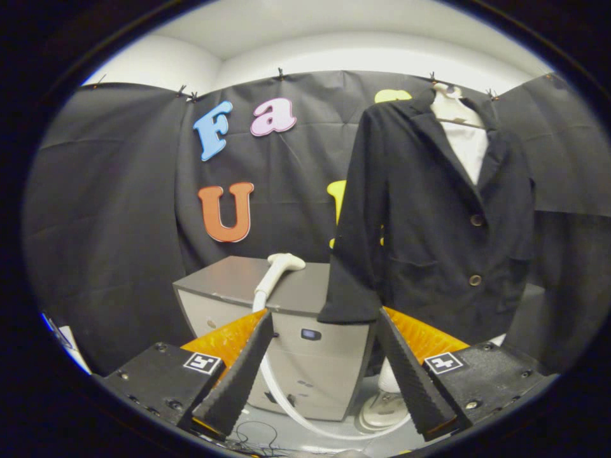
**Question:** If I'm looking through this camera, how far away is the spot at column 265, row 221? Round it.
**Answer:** 84 cm

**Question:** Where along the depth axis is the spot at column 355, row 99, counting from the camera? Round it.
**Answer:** 70 cm

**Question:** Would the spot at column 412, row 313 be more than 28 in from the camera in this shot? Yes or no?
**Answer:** no

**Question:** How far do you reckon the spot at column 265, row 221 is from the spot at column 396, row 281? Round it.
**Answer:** 63 cm

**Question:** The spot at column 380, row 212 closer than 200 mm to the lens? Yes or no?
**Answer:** no

